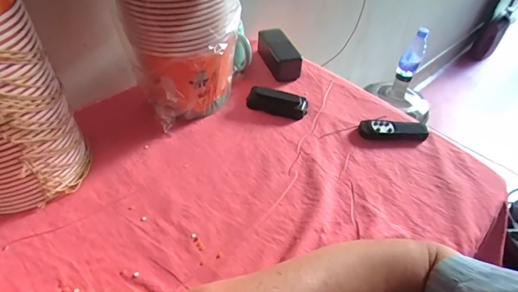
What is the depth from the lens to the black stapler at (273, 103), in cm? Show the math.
Opposite edges: (247, 96), (306, 110)
Real size across the line of sight ≈ 10.9 cm
Apparent size = √((306 − 247)² + (110 − 96)²) = 61 px
Focal length ≈ 350 px
Depth = focal length × real size ÷ apparent size = 350 × 10.9 ÷ 61 = 62.5 cm
